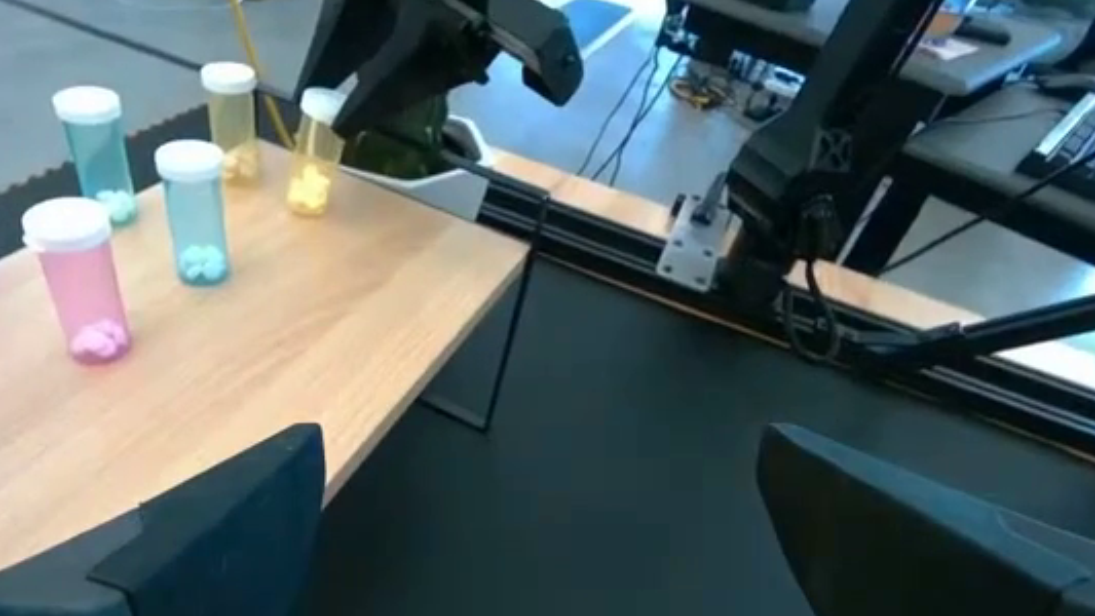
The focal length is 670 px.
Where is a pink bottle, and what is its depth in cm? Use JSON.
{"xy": [64, 222], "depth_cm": 22.7}
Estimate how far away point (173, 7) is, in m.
3.292
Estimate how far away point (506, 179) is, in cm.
70.2
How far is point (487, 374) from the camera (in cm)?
50.2
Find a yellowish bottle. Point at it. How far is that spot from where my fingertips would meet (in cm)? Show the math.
Where the fingertips would meet: pixel (539, 457), depth ≈ 11.0 cm
Yellowish bottle: pixel (319, 146), depth ≈ 34.3 cm
Ahead = object depth − fingertip depth = 34.3 − 11.0 = 23.3 cm
Right of the fingertips ≈ -9.2 cm
Down from the fingertips ≈ -11.9 cm
Total distance = √(ahead² + right² + down²) = √(23.3² + (-9.2)² + (-11.9)²) = 27.7 cm
